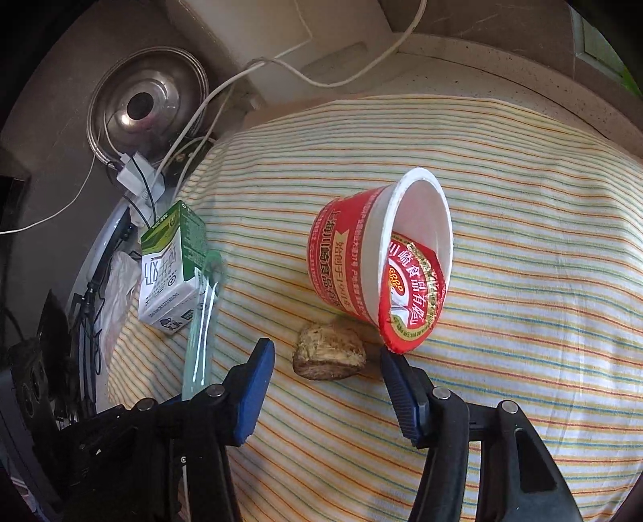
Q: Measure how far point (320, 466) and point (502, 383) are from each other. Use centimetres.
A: 11 cm
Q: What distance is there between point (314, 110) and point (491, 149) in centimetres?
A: 21 cm
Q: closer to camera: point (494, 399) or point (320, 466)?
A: Point (494, 399)
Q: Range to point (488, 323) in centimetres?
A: 11 cm
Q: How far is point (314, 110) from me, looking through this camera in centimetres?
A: 25 cm
